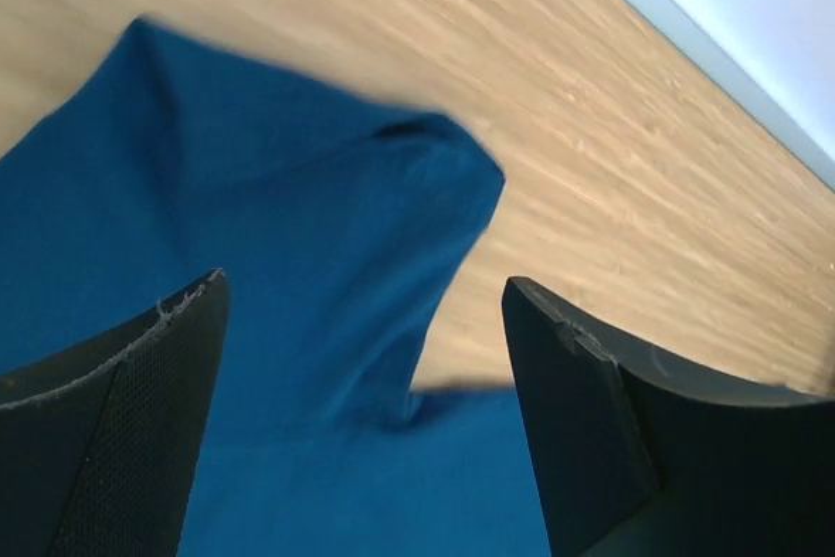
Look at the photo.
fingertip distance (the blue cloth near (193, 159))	9.4 cm
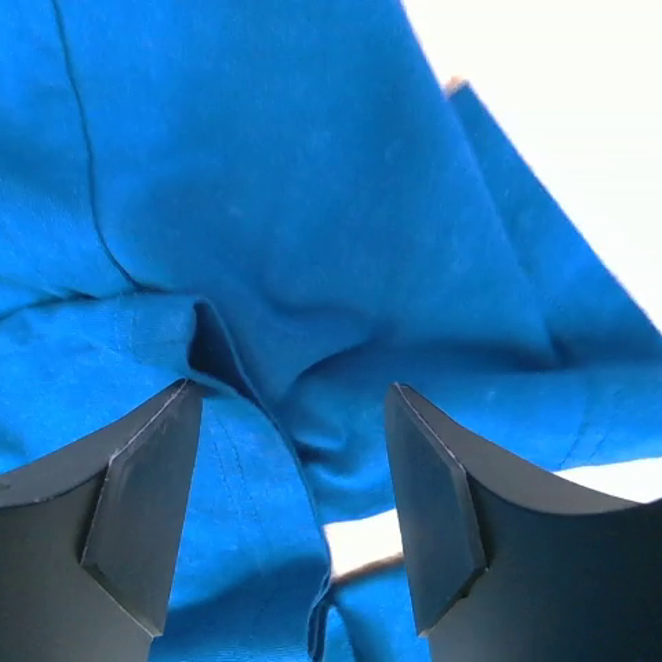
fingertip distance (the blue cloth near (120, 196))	7.2 cm
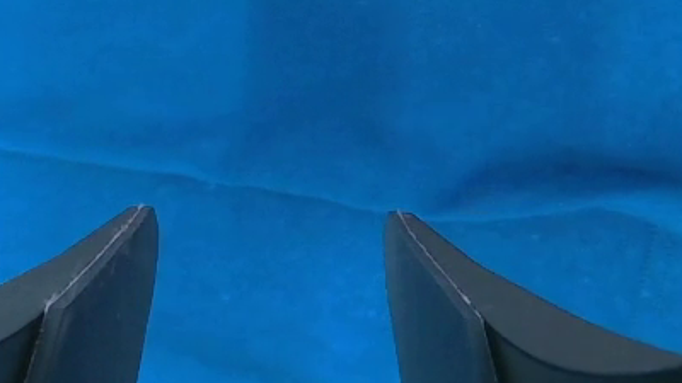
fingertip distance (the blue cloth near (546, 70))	12.1 cm
